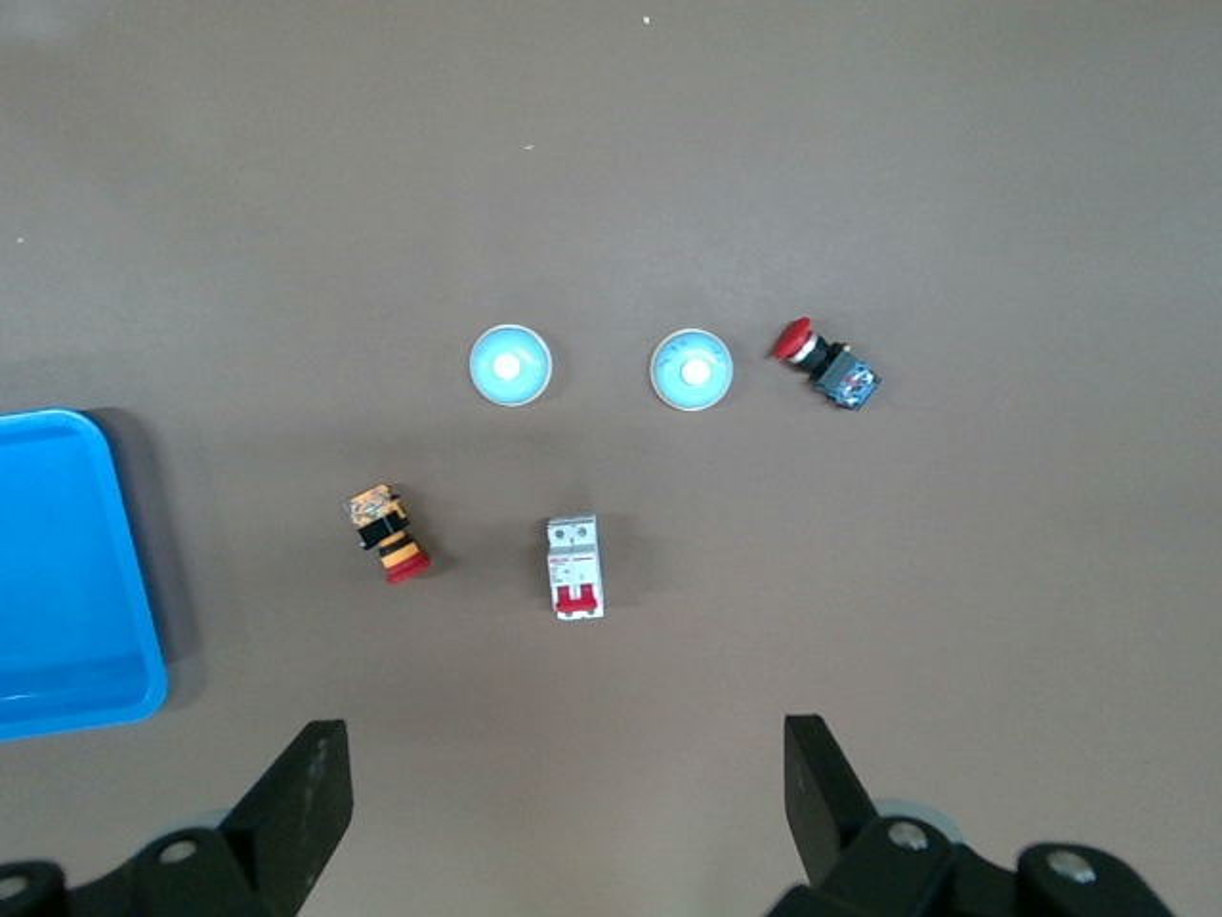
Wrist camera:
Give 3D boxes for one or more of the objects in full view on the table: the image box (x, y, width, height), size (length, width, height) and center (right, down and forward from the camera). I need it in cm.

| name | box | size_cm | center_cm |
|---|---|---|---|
| light blue round cup | [651, 329, 82, 82] | [5.9, 5.9, 3.5] | [6.2, -6.8, 57.2] |
| light blue round cup | [470, 325, 82, 82] | [6.0, 6.0, 2.6] | [-7.7, -7.3, 57.7] |
| orange toy figure | [346, 485, 84, 100] | [7.6, 3.8, 3.4] | [-17.6, 5.8, 59.6] |

